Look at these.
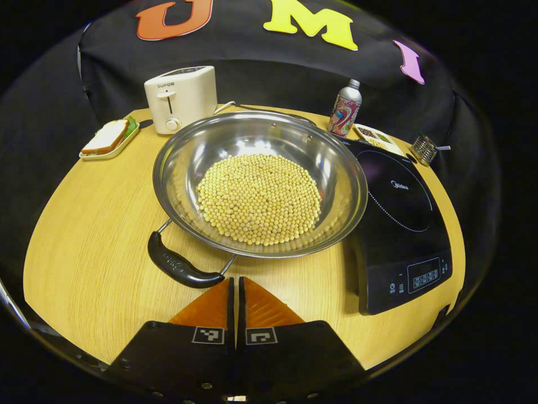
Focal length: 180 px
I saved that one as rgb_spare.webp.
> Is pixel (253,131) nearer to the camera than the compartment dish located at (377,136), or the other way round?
Pixel (253,131)
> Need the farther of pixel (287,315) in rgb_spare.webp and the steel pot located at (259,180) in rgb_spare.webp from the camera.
The steel pot located at (259,180) in rgb_spare.webp
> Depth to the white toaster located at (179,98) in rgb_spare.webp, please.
0.262m
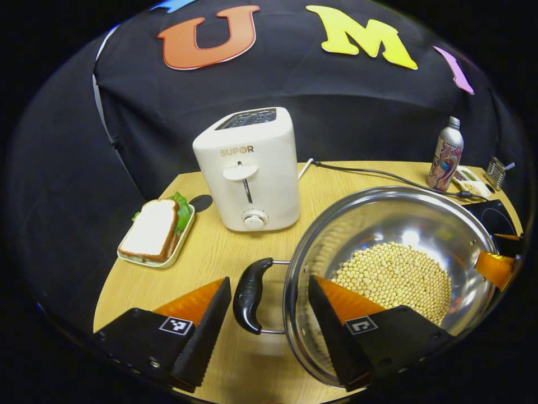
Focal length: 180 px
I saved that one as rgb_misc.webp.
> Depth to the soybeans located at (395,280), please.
0.145m
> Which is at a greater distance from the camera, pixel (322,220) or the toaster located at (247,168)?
The toaster located at (247,168)
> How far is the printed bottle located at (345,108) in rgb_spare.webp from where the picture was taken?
0.358m
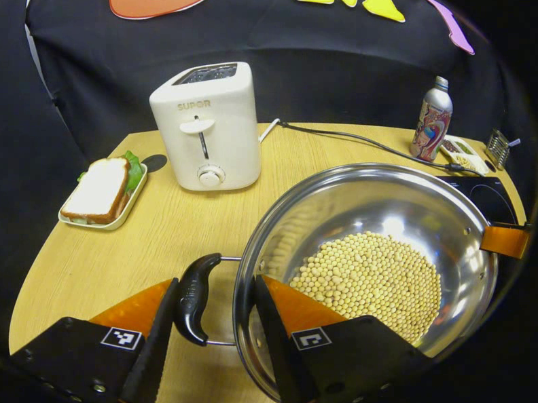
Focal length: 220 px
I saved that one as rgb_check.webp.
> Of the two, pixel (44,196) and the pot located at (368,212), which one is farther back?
Pixel (44,196)
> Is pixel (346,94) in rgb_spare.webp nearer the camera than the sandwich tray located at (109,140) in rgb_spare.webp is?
Nope
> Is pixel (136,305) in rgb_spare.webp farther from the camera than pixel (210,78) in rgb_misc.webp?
Nope
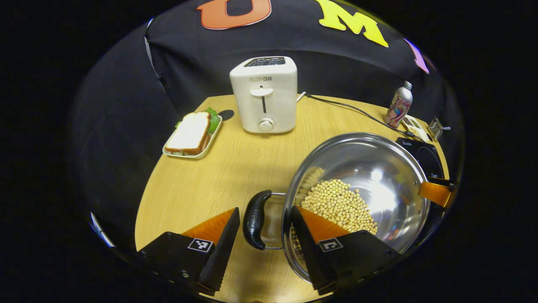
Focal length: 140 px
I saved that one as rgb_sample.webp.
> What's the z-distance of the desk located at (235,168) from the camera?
0.247m
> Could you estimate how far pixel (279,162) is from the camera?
0.251m
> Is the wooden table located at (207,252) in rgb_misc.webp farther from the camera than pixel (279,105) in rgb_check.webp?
Nope
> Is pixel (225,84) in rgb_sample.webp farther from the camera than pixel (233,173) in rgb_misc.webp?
Yep
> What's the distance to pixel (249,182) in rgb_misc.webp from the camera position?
0.204m
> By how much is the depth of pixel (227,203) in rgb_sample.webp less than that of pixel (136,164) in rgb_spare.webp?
0.069m
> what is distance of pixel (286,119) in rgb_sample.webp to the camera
0.260m
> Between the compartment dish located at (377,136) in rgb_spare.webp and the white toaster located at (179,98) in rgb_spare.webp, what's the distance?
0.560m
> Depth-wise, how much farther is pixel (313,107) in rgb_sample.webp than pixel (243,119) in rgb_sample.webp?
0.096m
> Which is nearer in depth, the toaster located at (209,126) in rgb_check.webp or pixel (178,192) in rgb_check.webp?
The toaster located at (209,126) in rgb_check.webp
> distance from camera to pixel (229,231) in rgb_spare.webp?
0.202m
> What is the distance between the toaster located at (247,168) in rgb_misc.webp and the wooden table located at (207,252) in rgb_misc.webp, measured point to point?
0.154m
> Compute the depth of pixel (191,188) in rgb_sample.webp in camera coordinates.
0.219m
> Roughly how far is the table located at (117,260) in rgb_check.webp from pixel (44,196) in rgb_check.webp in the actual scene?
0.475m
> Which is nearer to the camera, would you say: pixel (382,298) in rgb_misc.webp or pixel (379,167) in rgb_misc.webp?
Pixel (382,298) in rgb_misc.webp
